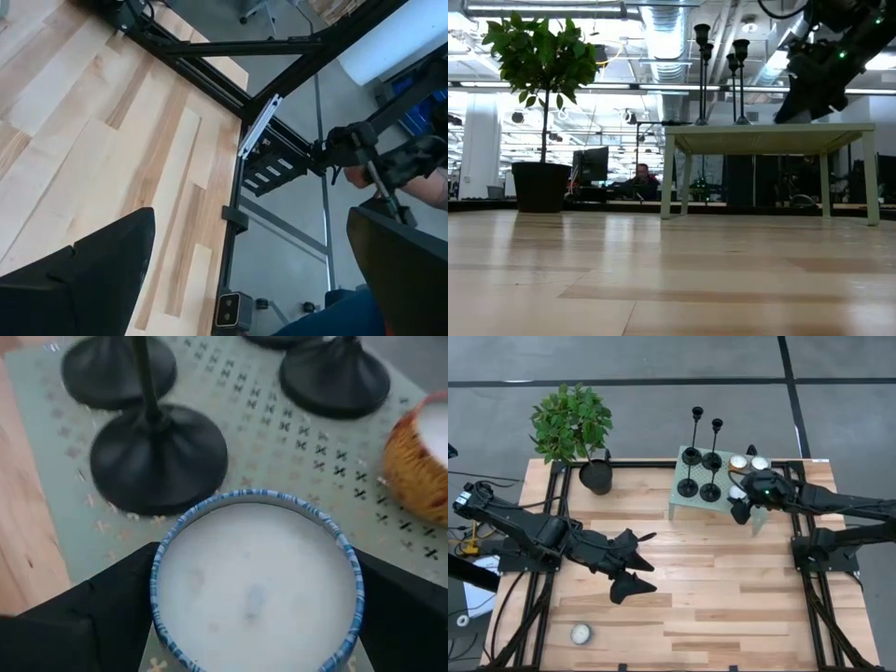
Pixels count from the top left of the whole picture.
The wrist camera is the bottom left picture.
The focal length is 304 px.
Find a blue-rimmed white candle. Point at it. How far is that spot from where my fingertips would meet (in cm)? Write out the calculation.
Where the fingertips would meet: pixel (251, 556), depth ≈ 10.9 cm
Blue-rimmed white candle: pixel (256, 580), depth ≈ 9.2 cm
Forward = object depth − fingertip depth = 9.2 − 10.9 = -1.7 cm
Right of the fingertips ≈ 0.0 cm
Down from the fingertips ≈ 0.5 cm
Total distance = √(forward² + right² + down²) = √((-1.7)² + 0.0² + 0.5²) = 1.8 cm
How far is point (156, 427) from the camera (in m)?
0.142
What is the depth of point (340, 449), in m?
0.167
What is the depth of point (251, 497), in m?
0.100
